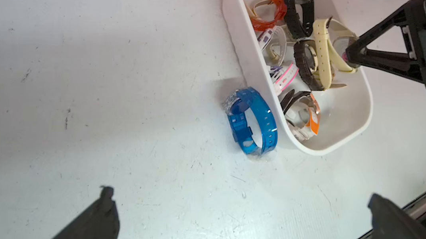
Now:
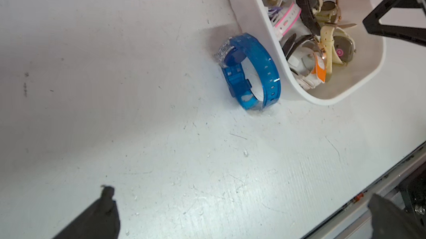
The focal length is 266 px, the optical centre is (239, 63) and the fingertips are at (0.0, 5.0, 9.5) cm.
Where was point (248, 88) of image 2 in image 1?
[249, 135]
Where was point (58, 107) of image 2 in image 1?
[90, 140]
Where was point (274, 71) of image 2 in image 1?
[273, 122]
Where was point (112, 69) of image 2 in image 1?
[136, 110]
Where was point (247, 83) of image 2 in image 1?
[249, 130]
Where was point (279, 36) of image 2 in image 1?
[278, 91]
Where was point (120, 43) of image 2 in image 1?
[145, 88]
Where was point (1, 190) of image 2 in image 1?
[36, 208]
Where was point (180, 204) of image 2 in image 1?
[182, 237]
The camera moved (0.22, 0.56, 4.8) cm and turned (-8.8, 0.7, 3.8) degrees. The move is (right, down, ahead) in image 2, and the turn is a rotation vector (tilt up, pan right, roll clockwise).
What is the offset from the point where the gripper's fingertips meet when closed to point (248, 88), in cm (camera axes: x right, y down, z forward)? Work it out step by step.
In image 1: (249, 135)
Lens distortion: small
Without the rotation = (249, 135) rotated by (8.8, -0.7, -3.8) degrees = (249, 92)
Shift in y = 92 - 88 = 4 px, too small to triangulate
Depth: about 27.4 cm
Right of the camera: about 0.9 cm
Down from the camera: about 2.4 cm
Offset = (right, down, depth) - fingertips = (0.9, 2.4, 27.4) - (0.0, 5.0, 9.5) = (0.9, -2.6, 17.9) cm
Is that point where the fingertips would close? no
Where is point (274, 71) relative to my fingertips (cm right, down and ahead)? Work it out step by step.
In image 1: (273, 122)
Lens distortion: small
Without the rotation = (273, 122) rotated by (8.8, -0.7, -3.8) degrees = (271, 78)
Shift in y = 78 - 71 = 7 px, too small to triangulate
Depth: about 24.2 cm
Right of the camera = (x - centre x) * depth / focal length = (274 - 239) * 24.2 / 266 = 3.2 cm
Down from the camera = (y - centre y) * depth / focal length = (71 - 63) * 24.2 / 266 = 0.7 cm
Offset = (right, down, depth) - fingertips = (3.2, 0.7, 24.2) - (0.0, 5.0, 9.5) = (3.2, -4.3, 14.7) cm
Is that point where the fingertips would close? no
